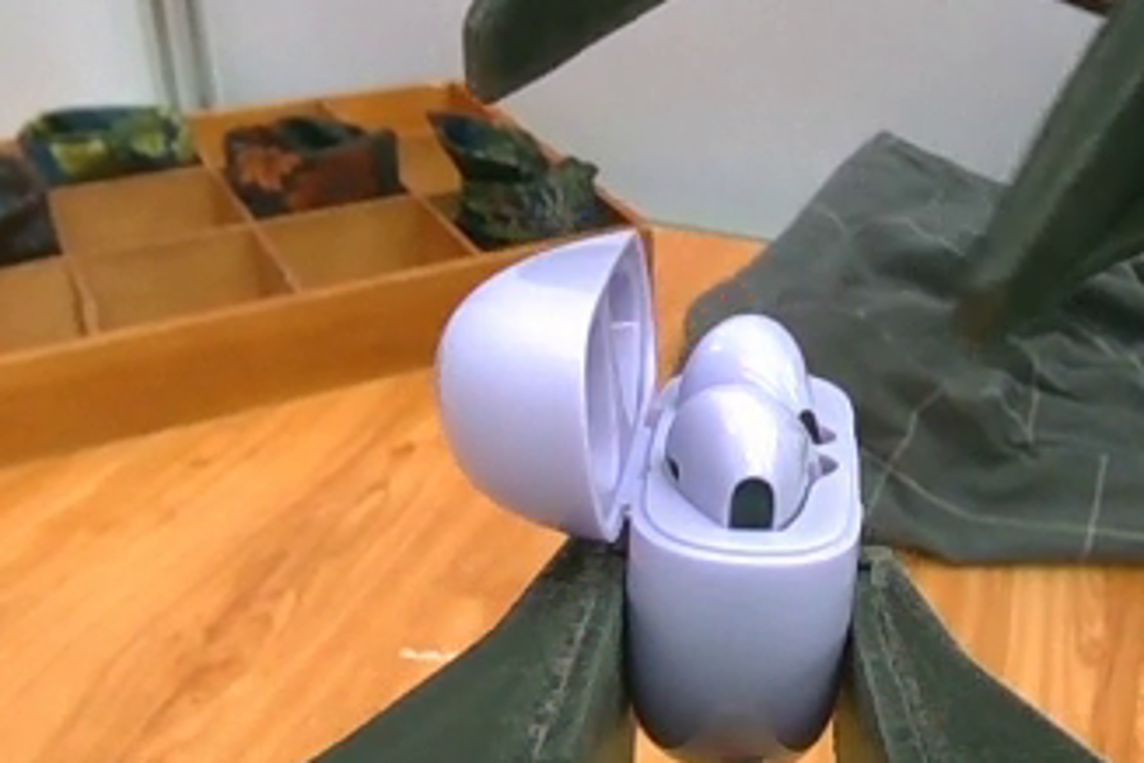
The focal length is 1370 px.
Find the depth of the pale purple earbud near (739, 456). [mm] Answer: roughly 116 mm
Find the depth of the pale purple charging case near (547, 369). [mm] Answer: roughly 115 mm
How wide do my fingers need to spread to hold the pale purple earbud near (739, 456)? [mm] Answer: roughly 13 mm
